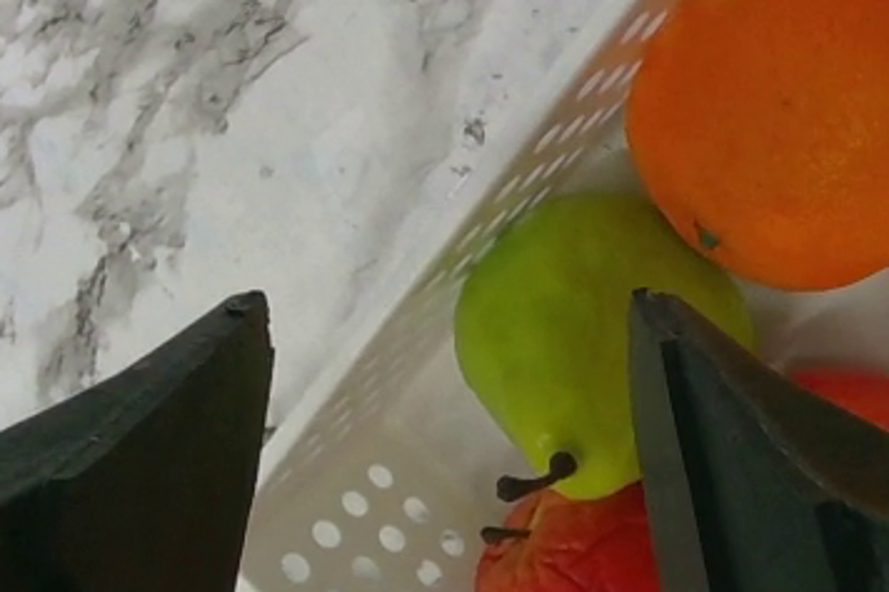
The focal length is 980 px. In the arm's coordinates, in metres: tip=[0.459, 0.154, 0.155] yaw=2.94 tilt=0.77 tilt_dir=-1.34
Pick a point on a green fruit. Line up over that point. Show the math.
Green fruit: pixel (543, 310)
Spot straight below the gripper: (620, 205)
Offset right in the picture ~ -0.009 m
Offset up in the picture ~ -0.019 m
Picture right, in the arm's axes = (cos(yaw), sin(yaw)) = (cos(2.94), sin(2.94)) = (-0.980, 0.200)
Picture up, in the arm's axes = (-sin(yaw), cos(yaw)) = (-0.200, -0.980)
Move = offset right * picture right + offset up * picture up = -0.009 * (-0.980, 0.200) + (-0.019) * (-0.200, -0.980) = (0.013, 0.017) m
Target = tip + move = (0.459, 0.154) + (0.013, 0.017) = (0.472, 0.171) m
Length of the move = sqrt(0.013**2 + 0.017**2) = 0.021 m
Lined up before the move (within 0.02 m)? 0.021 >= 0.02, so no
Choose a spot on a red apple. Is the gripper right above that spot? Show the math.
Red apple: pixel (565, 580)
Spot straight below the gripper: (620, 205)
Offset right in the picture ~ -0.009 m
Offset up in the picture ~ -0.093 m
Picture right, in the arm's axes = (cos(yaw), sin(yaw)) = (cos(2.94), sin(2.94)) = (-0.980, 0.200)
Picture up, in the arm's axes = (-sin(yaw), cos(yaw)) = (-0.200, -0.980)
Move = offset right * picture right + offset up * picture up = -0.009 * (-0.980, 0.200) + (-0.093) * (-0.200, -0.980) = (0.027, 0.089) m
Target = tip + move = (0.459, 0.154) + (0.027, 0.089) = (0.486, 0.243) m
Length of the move = sqrt(0.027**2 + 0.089**2) = 0.093 m
Lined up (within 0.02 m)? 0.093 >= 0.02, so no
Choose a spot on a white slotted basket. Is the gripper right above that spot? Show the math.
White slotted basket: pixel (375, 500)
Spot straight below the gripper: (620, 205)
Offset right in the picture ~ -0.077 m
Offset up in the picture ~ -0.097 m
Picture right, in the arm's axes = (cos(yaw), sin(yaw)) = (cos(2.94), sin(2.94)) = (-0.980, 0.200)
Picture up, in the arm's axes = (-sin(yaw), cos(yaw)) = (-0.200, -0.980)
Move = offset right * picture right + offset up * picture up = -0.077 * (-0.980, 0.200) + (-0.097) * (-0.200, -0.980) = (0.095, 0.080) m
Target = tip + move = (0.459, 0.154) + (0.095, 0.080) = (0.554, 0.234) m
Length of the move = sqrt(0.095**2 + 0.080**2) = 0.124 m
Lined up (within 0.02 m)? 0.124 >= 0.02, so no
